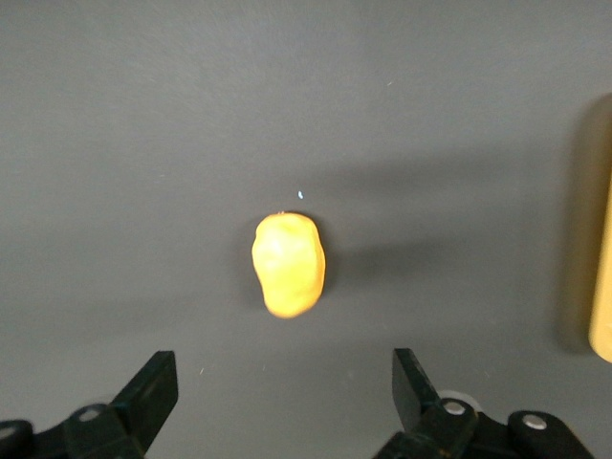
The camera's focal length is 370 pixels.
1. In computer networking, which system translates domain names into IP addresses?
The Domain Name System (DNS)
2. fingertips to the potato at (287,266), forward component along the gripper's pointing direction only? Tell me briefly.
5.6 inches.
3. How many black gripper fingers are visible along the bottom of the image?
There are two black gripper fingers visible.
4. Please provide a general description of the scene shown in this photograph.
A lumpy, rounded yellow object rests on a plain grey surface near the middle of the view. Part of another yellowish item is visible at the right edge, and black gripper parts extend in from the bottom.
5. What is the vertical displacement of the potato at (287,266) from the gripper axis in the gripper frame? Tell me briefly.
That's 0.9 inches up, gripper frame.
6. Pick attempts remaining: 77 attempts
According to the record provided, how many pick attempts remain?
There are 77 attempts remaining.
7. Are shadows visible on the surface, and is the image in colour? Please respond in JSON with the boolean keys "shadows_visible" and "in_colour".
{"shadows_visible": true, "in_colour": true}
